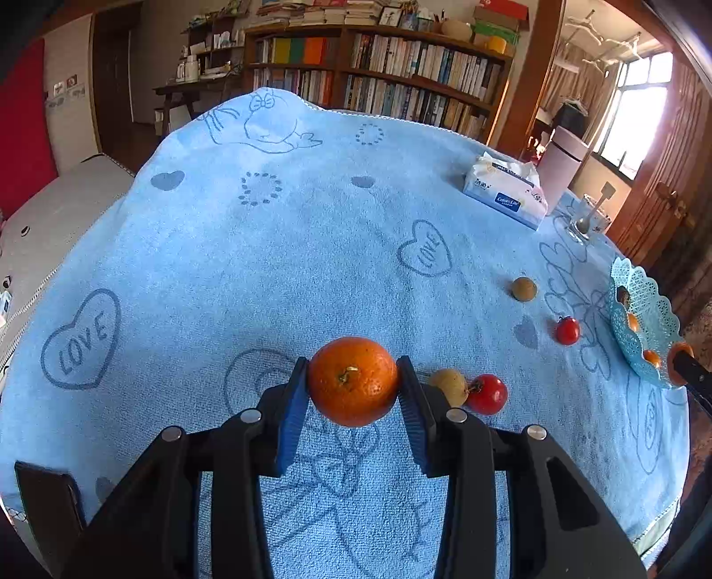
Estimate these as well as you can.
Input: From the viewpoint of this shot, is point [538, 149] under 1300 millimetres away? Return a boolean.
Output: False
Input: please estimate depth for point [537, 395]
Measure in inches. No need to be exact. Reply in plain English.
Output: From the viewpoint of this photo, point [537, 395] is 7 inches away.
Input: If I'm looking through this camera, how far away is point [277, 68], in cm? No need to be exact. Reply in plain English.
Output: Along the camera's viewing axis, point [277, 68] is 127 centimetres out.
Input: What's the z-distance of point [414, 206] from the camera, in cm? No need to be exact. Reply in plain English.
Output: Point [414, 206] appears at a camera distance of 30 centimetres.
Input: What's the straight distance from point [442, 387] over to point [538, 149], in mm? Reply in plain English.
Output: Between point [442, 387] and point [538, 149], the distance is 3406 millimetres.
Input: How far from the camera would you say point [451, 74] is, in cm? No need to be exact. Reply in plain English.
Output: In camera coordinates, point [451, 74] has a depth of 89 centimetres.
